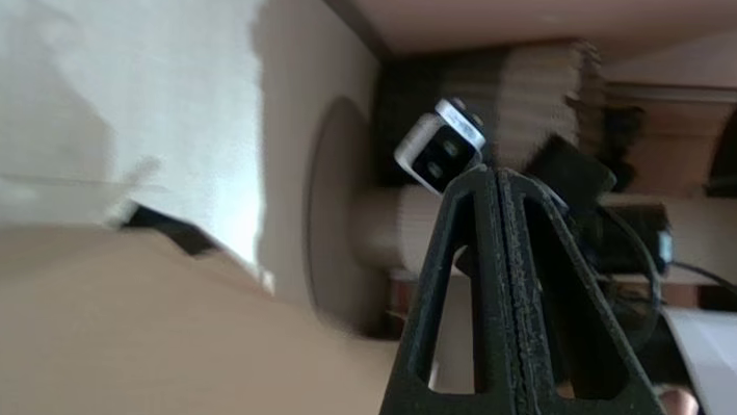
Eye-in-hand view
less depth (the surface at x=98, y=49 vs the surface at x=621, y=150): surface at x=98, y=49
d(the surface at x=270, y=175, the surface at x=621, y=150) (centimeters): 83.9
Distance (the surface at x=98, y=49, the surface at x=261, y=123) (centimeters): 29.2
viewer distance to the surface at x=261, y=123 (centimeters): 80.7
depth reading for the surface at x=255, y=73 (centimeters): 78.2
